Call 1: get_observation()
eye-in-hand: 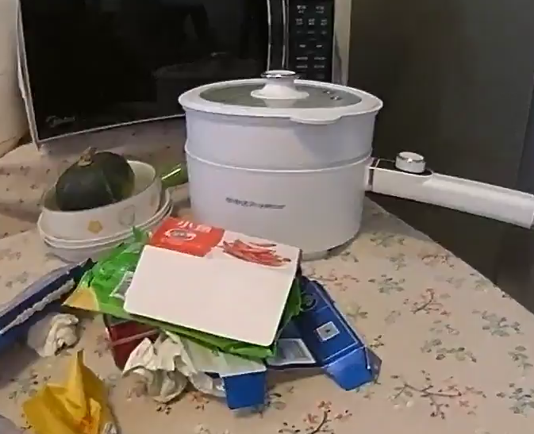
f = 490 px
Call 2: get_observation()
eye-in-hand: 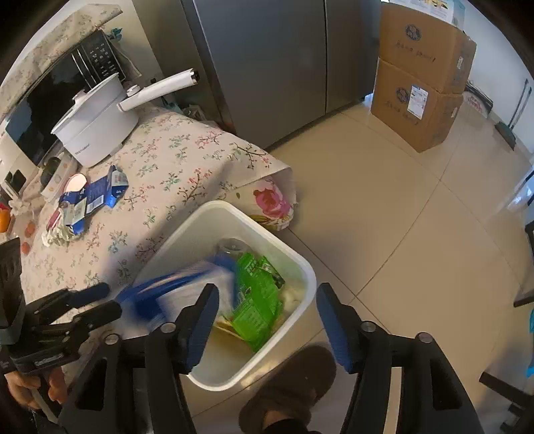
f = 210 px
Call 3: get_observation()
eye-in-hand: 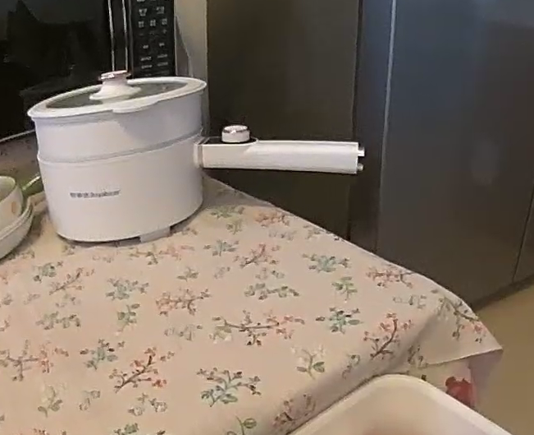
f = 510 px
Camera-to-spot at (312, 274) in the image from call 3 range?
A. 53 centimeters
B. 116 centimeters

A

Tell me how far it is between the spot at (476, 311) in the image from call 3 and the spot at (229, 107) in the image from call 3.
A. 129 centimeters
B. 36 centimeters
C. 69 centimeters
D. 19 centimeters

C

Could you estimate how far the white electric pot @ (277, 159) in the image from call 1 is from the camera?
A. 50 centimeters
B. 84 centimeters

A

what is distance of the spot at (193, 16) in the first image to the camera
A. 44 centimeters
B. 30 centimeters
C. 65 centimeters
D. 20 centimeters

C

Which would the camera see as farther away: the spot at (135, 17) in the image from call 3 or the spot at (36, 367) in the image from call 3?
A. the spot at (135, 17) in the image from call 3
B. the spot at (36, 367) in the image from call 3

A

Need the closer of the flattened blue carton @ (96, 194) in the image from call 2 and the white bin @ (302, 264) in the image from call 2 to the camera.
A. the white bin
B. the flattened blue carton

A

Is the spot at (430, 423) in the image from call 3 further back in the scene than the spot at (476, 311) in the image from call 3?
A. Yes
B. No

B

